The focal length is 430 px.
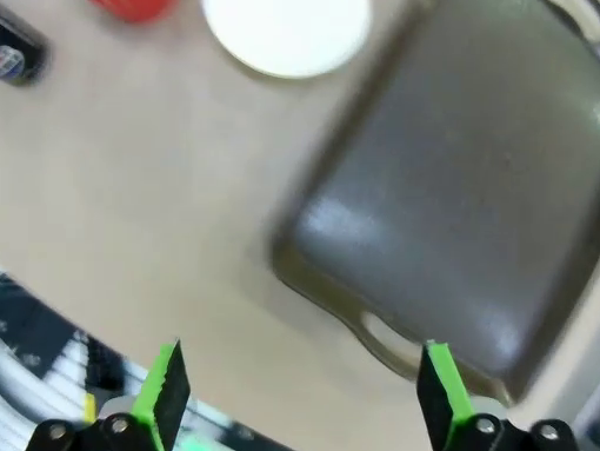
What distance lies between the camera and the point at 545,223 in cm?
36.2

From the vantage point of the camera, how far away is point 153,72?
31.5 cm

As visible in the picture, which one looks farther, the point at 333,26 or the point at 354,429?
the point at 354,429

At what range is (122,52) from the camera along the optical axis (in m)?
0.310

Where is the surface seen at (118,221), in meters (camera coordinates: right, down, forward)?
(-0.147, -0.003, 0.325)

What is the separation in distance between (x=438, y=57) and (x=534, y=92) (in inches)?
4.12

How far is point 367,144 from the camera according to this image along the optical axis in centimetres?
33.7

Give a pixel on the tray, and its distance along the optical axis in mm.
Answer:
(480,166), 349 mm

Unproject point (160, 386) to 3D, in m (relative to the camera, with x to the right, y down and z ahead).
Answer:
(-0.040, 0.046, 0.112)

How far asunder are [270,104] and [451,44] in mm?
169

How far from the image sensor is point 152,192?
0.326m

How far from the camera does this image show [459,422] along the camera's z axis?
3.57 inches

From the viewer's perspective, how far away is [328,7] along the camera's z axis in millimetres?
284

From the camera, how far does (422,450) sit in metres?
0.373

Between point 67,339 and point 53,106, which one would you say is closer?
point 53,106

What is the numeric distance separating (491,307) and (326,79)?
25.0cm

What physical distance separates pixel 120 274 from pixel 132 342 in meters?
0.059

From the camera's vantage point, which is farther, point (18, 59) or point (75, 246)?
point (75, 246)
